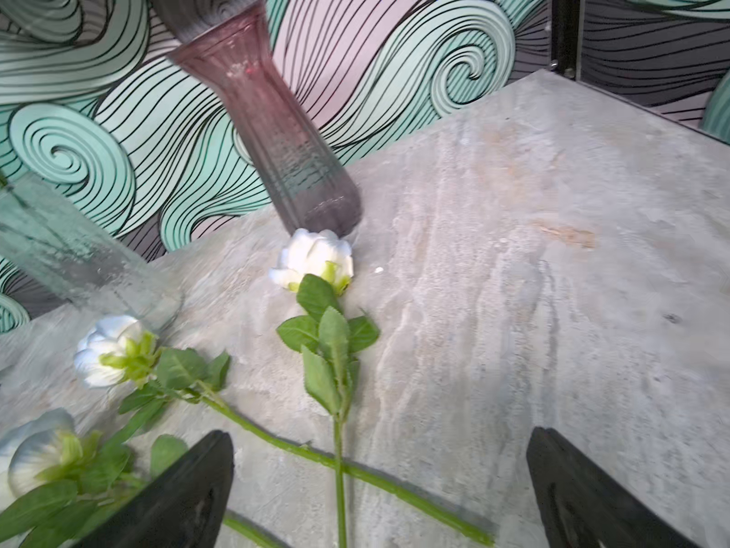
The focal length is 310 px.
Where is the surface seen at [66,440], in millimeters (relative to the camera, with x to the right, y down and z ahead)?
(-270, 140, 290)

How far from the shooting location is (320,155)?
33.2 cm

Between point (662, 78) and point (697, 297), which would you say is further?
point (662, 78)

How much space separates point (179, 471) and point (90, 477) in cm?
29.8

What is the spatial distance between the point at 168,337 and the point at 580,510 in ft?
1.390

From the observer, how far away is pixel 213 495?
0.091 meters

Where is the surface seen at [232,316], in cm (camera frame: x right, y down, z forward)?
(-15.1, 4.5, 35.9)

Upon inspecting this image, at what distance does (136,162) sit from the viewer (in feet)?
1.661

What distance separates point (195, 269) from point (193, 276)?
17 millimetres

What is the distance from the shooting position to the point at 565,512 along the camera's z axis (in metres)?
0.080

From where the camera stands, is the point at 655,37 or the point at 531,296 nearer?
the point at 531,296

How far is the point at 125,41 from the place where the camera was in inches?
16.34

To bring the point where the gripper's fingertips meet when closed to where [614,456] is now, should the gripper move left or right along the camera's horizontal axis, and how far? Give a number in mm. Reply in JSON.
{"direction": "right", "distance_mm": 131}

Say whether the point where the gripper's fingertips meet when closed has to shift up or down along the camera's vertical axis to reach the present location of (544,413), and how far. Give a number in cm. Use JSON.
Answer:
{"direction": "down", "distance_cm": 3.0}

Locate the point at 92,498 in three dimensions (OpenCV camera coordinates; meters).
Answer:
(-0.225, 0.173, 0.265)

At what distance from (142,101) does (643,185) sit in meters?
0.625

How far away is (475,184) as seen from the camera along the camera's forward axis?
1.122ft

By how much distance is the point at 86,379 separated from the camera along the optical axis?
333 millimetres

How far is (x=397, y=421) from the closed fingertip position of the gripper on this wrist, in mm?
132

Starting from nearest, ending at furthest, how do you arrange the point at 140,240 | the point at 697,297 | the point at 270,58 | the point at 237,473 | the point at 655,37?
the point at 697,297 → the point at 237,473 → the point at 270,58 → the point at 655,37 → the point at 140,240

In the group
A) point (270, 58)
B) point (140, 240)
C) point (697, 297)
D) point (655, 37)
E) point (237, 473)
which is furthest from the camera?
point (140, 240)

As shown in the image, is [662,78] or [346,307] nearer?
[346,307]

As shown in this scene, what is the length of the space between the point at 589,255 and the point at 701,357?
90mm

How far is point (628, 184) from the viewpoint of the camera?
26.6 centimetres

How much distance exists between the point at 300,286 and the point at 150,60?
1.302 ft

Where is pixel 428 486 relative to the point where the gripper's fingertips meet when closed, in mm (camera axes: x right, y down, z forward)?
(35, 70, 91)

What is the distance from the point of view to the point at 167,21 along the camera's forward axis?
406mm
